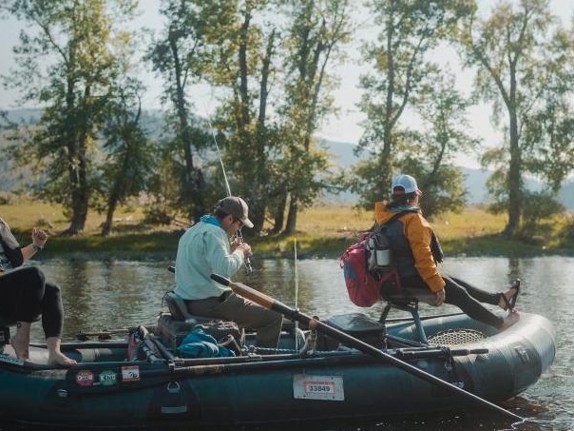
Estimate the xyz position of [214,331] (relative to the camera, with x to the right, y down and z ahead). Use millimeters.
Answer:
(-758, 1209, 8752)

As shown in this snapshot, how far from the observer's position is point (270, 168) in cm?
3449

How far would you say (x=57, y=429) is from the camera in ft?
27.1

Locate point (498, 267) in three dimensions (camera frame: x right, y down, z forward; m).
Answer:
(6.66, 1.65, 26.63)

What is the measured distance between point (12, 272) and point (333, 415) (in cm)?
349

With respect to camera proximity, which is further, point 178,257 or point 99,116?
point 99,116

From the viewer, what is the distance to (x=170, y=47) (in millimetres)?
36371

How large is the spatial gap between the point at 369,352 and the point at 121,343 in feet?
10.0

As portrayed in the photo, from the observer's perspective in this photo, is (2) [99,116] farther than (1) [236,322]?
Yes

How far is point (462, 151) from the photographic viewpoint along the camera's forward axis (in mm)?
37484

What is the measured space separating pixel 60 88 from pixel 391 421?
101 ft

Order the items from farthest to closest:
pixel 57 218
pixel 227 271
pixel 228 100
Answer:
pixel 57 218 > pixel 228 100 > pixel 227 271

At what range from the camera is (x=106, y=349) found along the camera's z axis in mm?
9631

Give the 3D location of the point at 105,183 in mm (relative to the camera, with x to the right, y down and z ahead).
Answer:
(-7973, -1423, 36872)

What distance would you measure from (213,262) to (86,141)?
29686 mm

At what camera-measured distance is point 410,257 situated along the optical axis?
936 centimetres

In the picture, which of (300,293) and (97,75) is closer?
(300,293)

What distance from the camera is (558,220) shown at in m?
37.8

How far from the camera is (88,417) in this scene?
817 cm

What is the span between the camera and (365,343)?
27.5ft

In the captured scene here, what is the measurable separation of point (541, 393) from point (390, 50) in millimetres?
29085

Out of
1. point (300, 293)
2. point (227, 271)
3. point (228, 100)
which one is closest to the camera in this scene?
point (227, 271)

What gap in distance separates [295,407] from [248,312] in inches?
45.7
